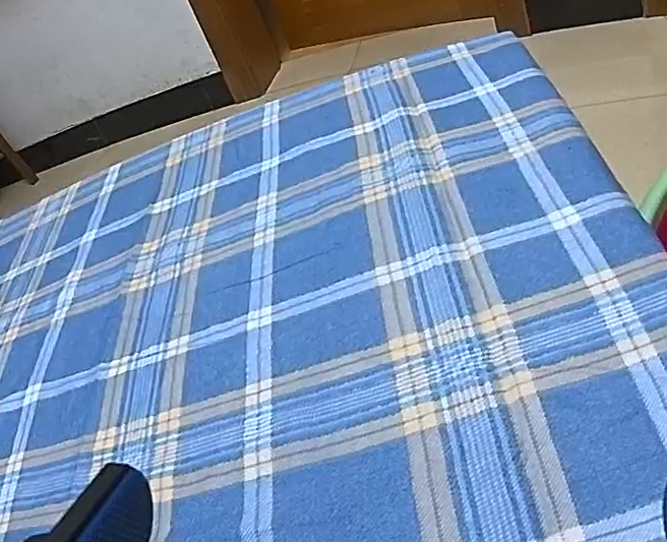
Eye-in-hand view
Give me the depth of the spot at (227, 212). (Unit: mm) Roughly is fine.
=> 393
Is the spot at (312, 239) farther from the camera than the spot at (140, 58), or is it the other way around?
=> spot at (140, 58)
How far off is the spot at (104, 213) from whoever took this picture in mm? Roughly is fine.
=> 469
Tell me which of the spot at (296, 403) and the spot at (524, 166) is more distant from the lens.
=> spot at (524, 166)
What's the depth to the spot at (292, 69) in mm? Roughly is fine.
=> 2100
Estimate the distance that separates the spot at (524, 166) and the spot at (292, 69). (Unit: mm) Roughly is fine.
=> 1914
What's the distance between the spot at (140, 58) and the spot at (227, 212) in mm? Roughly is fine.
=> 1841
